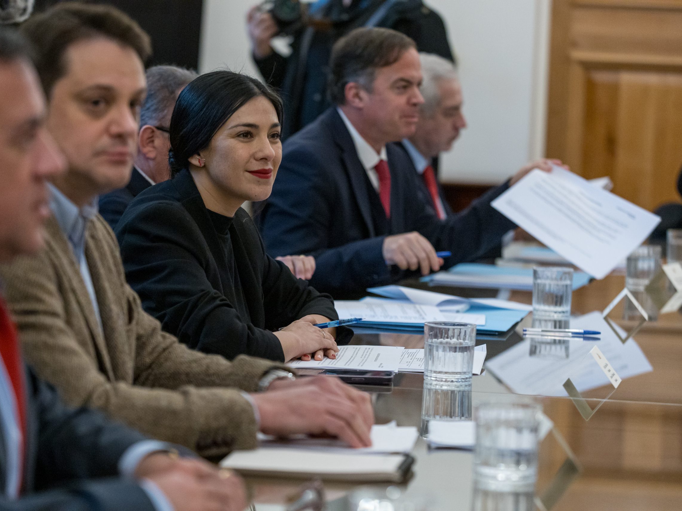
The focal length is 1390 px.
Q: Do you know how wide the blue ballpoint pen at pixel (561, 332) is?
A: Somewhere near 0.01 metres.
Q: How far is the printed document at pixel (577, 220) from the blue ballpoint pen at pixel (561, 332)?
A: Just about 0.55 metres.
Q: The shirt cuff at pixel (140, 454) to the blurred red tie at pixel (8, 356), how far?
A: About 0.17 metres.
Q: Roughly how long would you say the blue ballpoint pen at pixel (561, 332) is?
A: It's 0.13 metres long.
